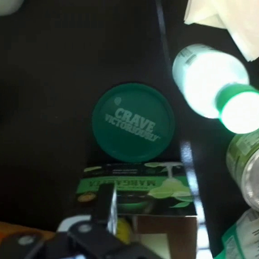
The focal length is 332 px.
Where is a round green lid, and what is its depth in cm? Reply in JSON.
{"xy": [133, 123], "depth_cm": 35.1}
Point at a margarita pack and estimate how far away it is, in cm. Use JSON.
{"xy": [141, 191], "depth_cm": 30.8}
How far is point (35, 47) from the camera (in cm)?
32.4
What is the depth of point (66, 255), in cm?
11.1
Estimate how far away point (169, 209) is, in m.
0.281
